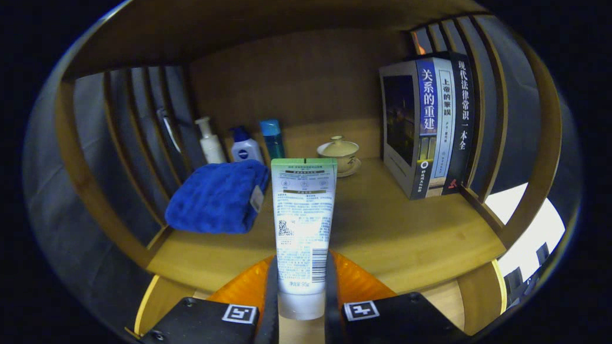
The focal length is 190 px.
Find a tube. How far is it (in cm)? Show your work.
Pixel: (303, 226)
Edge pixels: (275, 239), (329, 239)
Size in the image = 329 − 275 = 54 px
Actual size ≈ 3.4 cm
Distance from the camera = focal length × actual size ÷ size in the image = 190 × 3.4 ÷ 54 = 12.0 cm
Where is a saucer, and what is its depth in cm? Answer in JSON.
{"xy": [349, 169], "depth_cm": 38.0}
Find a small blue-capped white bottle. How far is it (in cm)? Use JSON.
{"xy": [245, 146], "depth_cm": 39.6}
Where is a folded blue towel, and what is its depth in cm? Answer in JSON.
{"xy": [218, 197], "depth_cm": 28.7}
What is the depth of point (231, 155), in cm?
46.8
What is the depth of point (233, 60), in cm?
33.7
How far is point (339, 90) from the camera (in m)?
0.370
